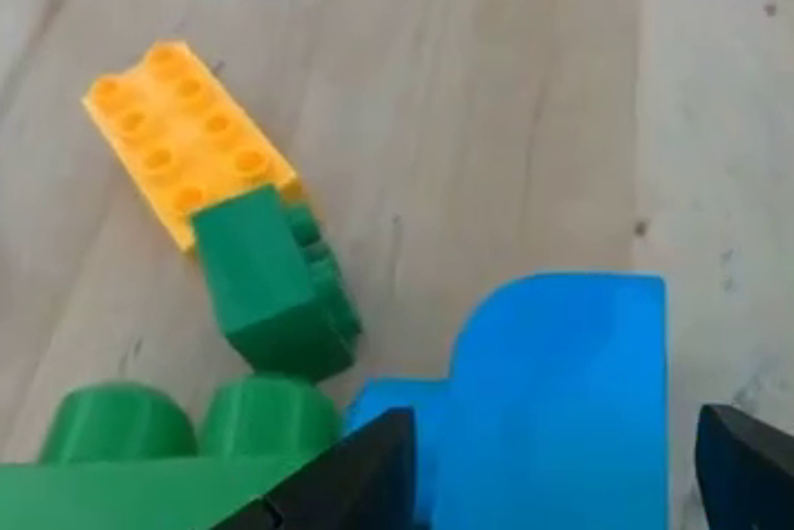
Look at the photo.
To stack the blue brick near (x=560, y=466) on top of the green brick near (x=126, y=490), which way across the picture must the blue brick near (x=560, y=466) be moved, right or left?
=> left
Moving the green brick near (x=126, y=490) which way, right or left, would make it less off-centre in the picture?
=> right
Taking image rows numbered from the bottom, is the row of the yellow-and-green brick near (x=220, y=188) minus the row of the green brick near (x=126, y=490) positive or negative?
=> positive
Quick one: tapping the blue brick near (x=560, y=466) to move it nearer the yellow-and-green brick near (x=220, y=188). left or right side, as seen in the image?
=> right
Would the yellow-and-green brick near (x=220, y=188) be on the left or right hand side of a person facing the camera head-on?
=> right
